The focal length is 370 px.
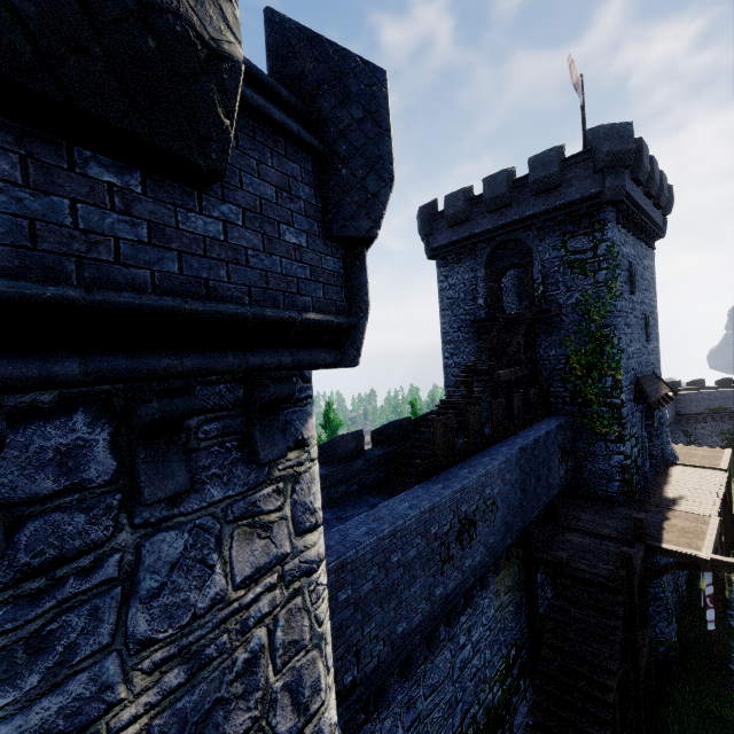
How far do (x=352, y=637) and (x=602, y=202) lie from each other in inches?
759

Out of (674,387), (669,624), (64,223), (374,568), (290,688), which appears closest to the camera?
(64,223)

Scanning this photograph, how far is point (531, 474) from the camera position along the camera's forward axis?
13.8 m

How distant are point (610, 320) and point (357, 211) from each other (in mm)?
17546

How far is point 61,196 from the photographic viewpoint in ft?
6.20

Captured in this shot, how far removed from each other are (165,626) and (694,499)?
889 inches

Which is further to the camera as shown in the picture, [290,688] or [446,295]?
[446,295]

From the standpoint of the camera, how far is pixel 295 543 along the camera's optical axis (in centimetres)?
384

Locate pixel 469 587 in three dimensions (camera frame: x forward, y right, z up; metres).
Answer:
(10.06, 2.81, -6.05)

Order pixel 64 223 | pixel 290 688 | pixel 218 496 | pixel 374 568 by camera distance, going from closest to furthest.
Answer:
pixel 64 223
pixel 218 496
pixel 290 688
pixel 374 568

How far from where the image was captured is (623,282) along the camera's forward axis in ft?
58.3

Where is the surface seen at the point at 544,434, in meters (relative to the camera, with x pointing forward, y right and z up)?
(15.06, 7.27, -2.75)

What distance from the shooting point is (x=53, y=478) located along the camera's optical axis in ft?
7.17

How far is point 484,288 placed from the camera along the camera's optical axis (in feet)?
70.3

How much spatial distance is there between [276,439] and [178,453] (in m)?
0.95

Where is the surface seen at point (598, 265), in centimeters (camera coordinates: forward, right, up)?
(1727, 1087, 478)

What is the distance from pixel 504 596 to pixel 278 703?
38.5ft

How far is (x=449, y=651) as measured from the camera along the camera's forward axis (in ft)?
32.7

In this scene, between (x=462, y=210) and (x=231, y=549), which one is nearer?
(x=231, y=549)

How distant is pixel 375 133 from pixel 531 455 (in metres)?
13.1

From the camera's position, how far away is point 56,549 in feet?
7.16

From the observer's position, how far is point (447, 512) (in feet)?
30.4

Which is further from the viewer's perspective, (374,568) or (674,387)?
(674,387)
